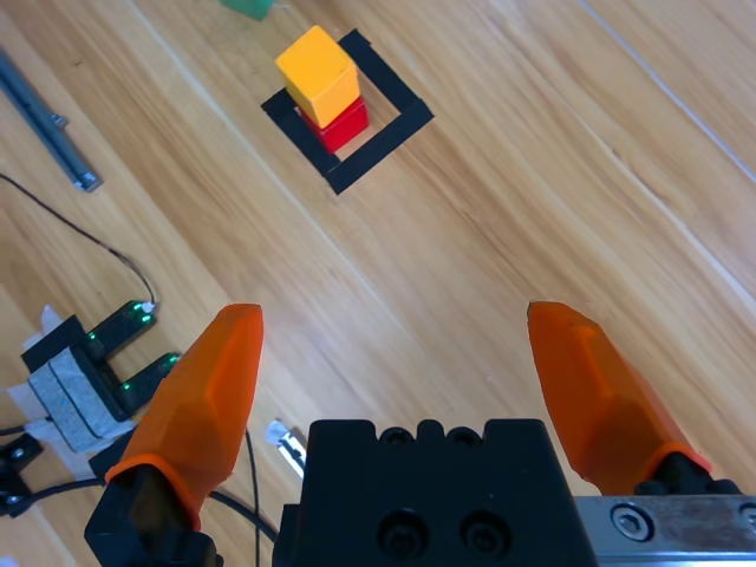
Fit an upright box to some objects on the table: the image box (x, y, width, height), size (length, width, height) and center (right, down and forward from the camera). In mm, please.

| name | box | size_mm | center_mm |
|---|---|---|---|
| black electronic device | [21, 301, 157, 121] | [122, 88, 19] | [-219, 48, 363] |

